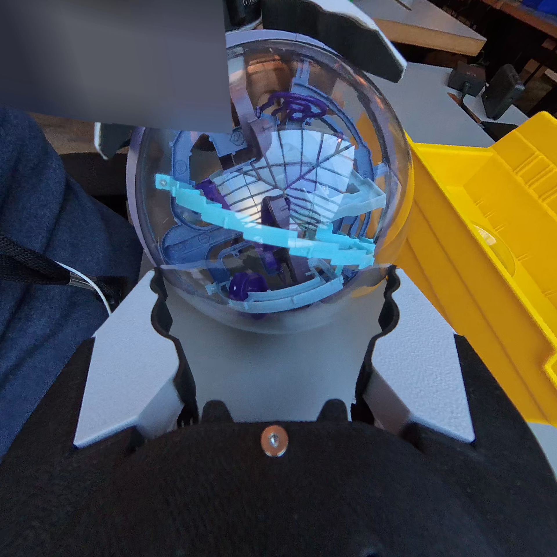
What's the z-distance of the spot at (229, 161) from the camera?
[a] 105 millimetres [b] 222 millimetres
a
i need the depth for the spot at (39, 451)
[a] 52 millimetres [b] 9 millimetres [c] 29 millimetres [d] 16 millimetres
a
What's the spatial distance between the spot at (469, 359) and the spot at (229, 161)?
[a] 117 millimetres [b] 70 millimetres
a
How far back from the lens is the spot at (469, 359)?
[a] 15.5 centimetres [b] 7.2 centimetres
b
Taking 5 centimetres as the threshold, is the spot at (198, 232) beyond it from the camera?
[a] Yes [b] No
a
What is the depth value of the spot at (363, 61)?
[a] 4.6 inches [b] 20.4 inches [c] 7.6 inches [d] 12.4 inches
a
